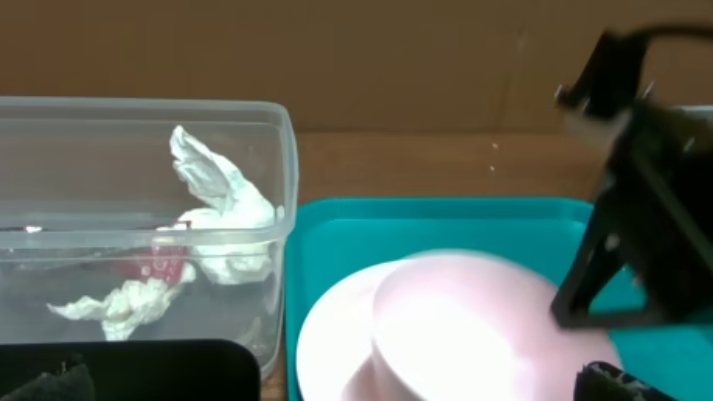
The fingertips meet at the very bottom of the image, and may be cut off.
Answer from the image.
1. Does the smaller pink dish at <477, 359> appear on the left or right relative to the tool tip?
Right.
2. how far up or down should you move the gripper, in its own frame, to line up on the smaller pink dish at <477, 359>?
14.9 centimeters down.
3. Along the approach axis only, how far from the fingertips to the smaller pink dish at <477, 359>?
~16.4 centimeters.
